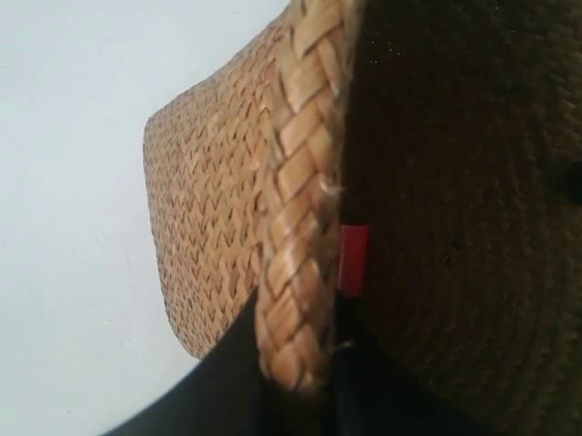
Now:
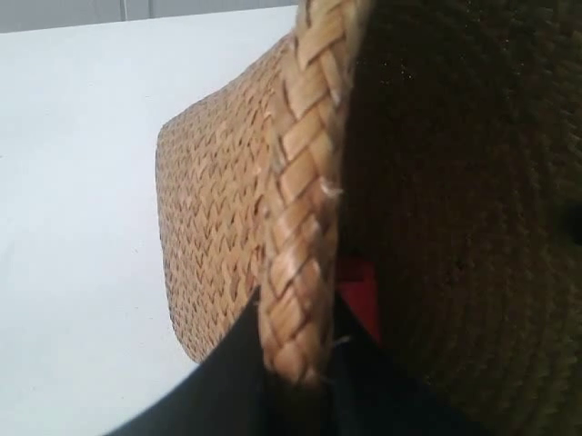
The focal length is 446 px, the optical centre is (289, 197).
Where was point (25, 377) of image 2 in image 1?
out of view
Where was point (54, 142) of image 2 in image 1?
[17, 106]
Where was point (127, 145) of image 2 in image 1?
[102, 119]
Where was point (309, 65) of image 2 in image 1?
moved
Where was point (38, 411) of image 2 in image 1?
out of view
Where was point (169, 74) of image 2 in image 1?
[156, 43]
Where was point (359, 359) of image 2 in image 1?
on the gripper
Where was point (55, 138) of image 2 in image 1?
[18, 102]
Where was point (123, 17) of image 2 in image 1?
out of view
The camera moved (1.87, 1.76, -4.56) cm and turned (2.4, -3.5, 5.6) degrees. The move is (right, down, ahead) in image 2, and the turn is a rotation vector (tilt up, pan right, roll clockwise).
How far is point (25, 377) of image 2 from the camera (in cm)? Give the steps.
Match in image 1: out of view, so can't triangulate
Depth by eye ≈ 36.5 cm
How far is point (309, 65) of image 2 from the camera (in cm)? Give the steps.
Match in image 1: it moved, so can't triangulate
Depth by eye ≈ 7.0 cm
